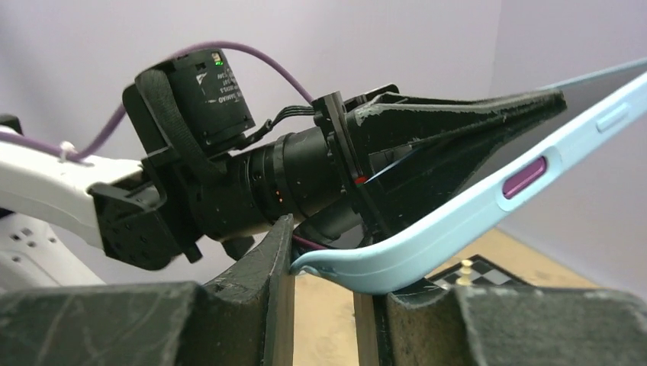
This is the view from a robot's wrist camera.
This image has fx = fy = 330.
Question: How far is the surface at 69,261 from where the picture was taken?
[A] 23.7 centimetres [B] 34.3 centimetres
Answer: [B]

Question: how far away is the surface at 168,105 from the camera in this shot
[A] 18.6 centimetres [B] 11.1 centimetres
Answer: [A]

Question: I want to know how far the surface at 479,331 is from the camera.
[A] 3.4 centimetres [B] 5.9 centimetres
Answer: [A]

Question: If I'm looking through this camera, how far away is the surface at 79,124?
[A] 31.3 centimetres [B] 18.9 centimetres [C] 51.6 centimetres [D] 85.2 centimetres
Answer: [C]

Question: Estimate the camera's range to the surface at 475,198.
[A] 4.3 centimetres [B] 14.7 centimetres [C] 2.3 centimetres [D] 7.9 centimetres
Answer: [D]

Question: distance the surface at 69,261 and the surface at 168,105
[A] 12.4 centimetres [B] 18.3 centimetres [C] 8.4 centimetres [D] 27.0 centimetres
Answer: [D]

